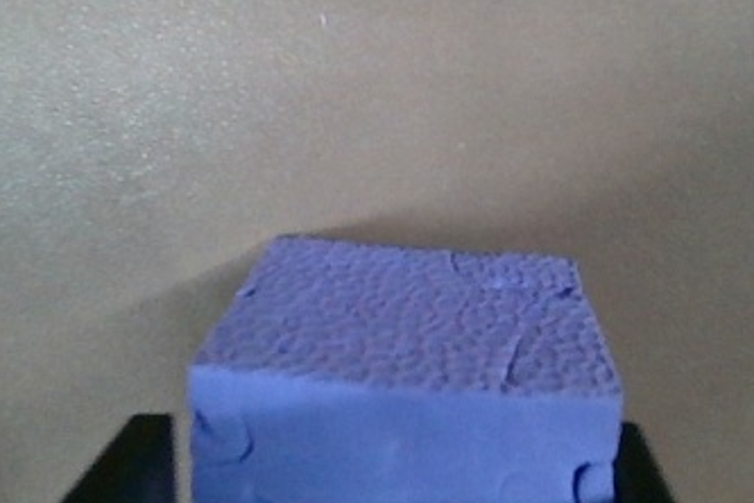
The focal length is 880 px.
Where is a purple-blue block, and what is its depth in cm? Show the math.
Location: (410, 408)
Endpoints: (193, 458), (612, 458)
Span in pixels = 612 - 193 = 419 px
True span ~ 5.9 cm
Distance = focal length * true span / span in pixels = 880 * 5.9 / 419 = 12.4 cm
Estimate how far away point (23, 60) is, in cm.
17.2
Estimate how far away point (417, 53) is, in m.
0.171
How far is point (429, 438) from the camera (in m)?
0.123
